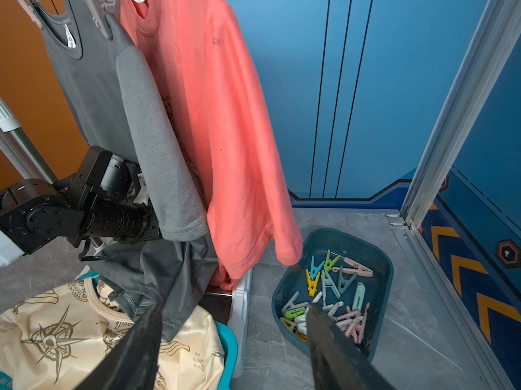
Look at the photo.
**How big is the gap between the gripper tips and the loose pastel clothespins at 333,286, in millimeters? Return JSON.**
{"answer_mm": 443}

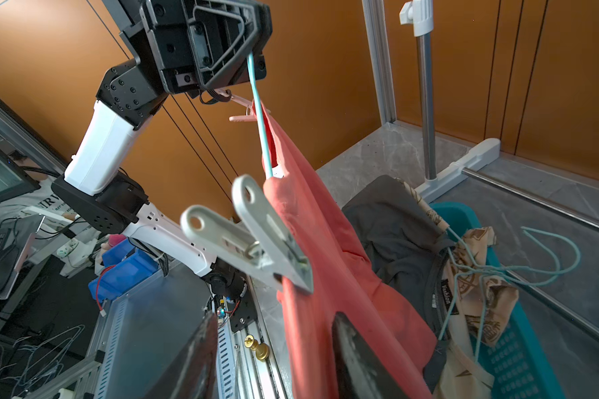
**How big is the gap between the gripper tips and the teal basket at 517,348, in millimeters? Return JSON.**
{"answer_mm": 383}

